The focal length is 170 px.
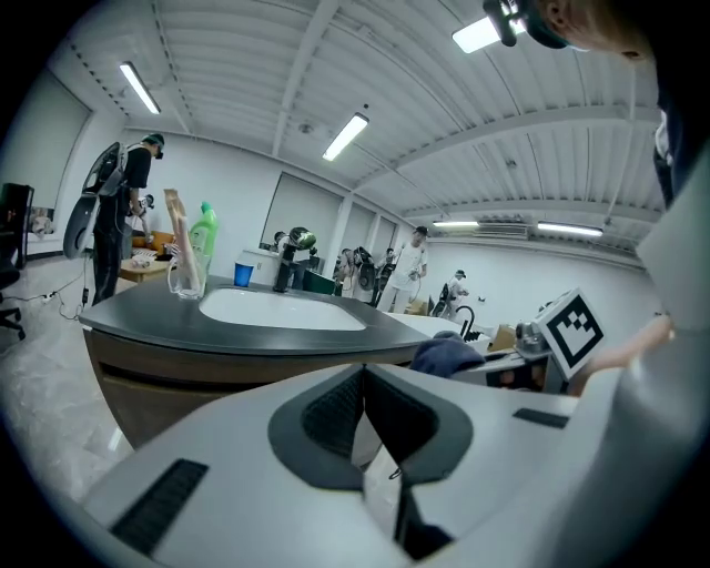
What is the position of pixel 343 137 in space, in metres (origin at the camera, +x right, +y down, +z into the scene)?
(-0.182, -1.893, 1.755)

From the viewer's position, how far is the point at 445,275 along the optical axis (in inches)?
174.34

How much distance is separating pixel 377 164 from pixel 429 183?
1.061 m

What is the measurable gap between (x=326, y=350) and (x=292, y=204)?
378.6 centimetres

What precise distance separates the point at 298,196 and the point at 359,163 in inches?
58.69

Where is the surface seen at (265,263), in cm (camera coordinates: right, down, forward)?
(-165.1, -35.5, 278.4)

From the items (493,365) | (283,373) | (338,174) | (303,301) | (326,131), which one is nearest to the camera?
(493,365)

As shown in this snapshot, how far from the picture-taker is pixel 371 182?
309.6 cm

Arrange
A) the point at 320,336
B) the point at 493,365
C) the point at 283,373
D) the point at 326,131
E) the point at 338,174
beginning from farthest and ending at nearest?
the point at 338,174
the point at 326,131
the point at 320,336
the point at 283,373
the point at 493,365

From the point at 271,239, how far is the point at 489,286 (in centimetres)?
511.8

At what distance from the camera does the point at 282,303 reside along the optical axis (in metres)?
0.478

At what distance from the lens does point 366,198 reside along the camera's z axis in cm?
385.1

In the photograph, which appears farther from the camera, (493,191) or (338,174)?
(338,174)

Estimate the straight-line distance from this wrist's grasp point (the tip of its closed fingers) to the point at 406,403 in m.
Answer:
0.046

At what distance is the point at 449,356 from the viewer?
15.8 centimetres

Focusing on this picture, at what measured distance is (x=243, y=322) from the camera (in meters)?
0.283

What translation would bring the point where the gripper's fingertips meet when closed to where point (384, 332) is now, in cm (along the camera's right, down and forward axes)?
(6.9, 8.7, 35.1)

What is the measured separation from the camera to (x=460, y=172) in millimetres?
2194

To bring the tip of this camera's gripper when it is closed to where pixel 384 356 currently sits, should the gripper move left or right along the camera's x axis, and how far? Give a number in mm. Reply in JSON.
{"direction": "right", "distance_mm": 56}

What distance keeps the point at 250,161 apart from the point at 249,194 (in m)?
0.710

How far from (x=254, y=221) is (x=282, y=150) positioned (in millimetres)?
1548

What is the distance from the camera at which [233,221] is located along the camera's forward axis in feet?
8.834

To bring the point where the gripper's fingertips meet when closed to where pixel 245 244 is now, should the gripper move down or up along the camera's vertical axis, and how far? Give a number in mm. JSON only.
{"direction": "up", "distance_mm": 821}

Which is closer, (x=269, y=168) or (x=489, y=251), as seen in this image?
(x=269, y=168)

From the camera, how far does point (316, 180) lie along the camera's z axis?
340.4 centimetres

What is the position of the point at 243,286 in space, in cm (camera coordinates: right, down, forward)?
(-39.1, 1.3, 51.0)

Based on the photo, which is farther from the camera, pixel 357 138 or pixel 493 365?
pixel 357 138
